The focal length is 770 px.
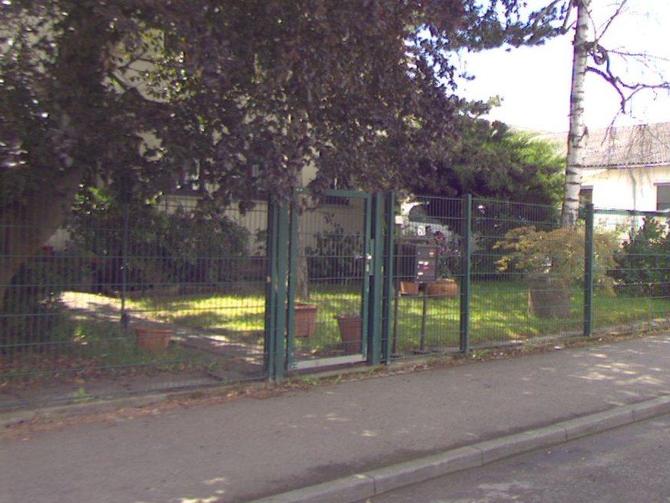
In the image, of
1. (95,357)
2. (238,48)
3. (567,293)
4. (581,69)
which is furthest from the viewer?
(581,69)

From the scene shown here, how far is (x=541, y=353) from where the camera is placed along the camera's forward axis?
8.72m

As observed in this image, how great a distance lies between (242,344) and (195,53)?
12.5ft

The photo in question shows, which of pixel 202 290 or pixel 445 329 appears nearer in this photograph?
pixel 445 329

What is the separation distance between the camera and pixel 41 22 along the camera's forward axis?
4.51 meters

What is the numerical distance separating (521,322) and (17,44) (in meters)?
7.45

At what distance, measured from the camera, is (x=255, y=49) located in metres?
5.33

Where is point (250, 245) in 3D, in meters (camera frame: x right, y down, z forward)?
(-1.94, -0.14, 17.69)

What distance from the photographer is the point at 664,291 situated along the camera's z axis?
13.8m

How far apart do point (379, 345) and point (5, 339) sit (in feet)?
11.8

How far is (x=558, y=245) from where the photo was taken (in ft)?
37.3

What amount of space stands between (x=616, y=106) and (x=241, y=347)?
8018mm

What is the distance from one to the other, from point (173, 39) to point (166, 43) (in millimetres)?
62

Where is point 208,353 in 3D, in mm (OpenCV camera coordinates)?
(-1280, 1000, 7833)

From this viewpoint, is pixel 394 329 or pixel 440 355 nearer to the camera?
pixel 440 355

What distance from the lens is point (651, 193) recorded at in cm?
2833

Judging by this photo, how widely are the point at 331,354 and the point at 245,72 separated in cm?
329

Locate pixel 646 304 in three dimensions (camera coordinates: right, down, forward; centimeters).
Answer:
(503, 81, 1243)

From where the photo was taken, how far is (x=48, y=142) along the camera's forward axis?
5.42 meters

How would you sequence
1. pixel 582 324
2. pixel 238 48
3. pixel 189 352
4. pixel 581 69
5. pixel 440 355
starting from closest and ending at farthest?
pixel 238 48
pixel 189 352
pixel 440 355
pixel 582 324
pixel 581 69

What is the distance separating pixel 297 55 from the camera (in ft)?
18.3

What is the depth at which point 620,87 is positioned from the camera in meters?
13.3
